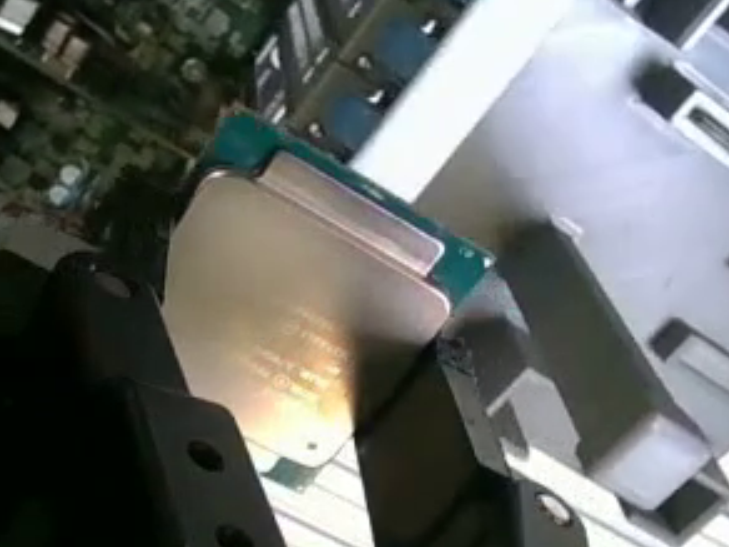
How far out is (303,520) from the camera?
48.2cm

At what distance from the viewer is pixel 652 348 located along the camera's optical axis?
0.45 m

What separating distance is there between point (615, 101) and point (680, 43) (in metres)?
0.05

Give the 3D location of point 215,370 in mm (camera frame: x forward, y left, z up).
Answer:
(145, 22, -15)

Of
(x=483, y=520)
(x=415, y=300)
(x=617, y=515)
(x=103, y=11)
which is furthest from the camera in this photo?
(x=617, y=515)

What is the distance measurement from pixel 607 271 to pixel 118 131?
20.9 cm

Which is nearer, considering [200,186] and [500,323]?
[200,186]

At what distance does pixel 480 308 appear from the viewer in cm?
42.9

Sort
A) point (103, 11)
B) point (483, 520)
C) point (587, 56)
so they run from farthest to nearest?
point (587, 56) → point (103, 11) → point (483, 520)

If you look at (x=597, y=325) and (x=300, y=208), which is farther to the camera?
(x=597, y=325)

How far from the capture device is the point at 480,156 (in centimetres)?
39.6

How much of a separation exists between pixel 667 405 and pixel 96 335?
23.8 centimetres

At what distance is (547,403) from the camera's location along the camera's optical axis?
456mm

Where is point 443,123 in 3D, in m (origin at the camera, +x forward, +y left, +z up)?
(0.208, -0.016, 0.030)

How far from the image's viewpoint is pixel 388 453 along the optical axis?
14.7cm

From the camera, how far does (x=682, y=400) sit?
462 mm

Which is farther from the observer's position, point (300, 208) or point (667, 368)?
point (667, 368)

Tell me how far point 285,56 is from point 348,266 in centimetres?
17.4

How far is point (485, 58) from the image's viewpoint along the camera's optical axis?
7.98 inches

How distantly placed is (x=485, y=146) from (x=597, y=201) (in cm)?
5.3

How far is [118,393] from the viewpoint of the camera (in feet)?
0.29

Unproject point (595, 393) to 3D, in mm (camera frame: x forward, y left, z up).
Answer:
(321, -72, -38)

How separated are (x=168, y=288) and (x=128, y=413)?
54mm
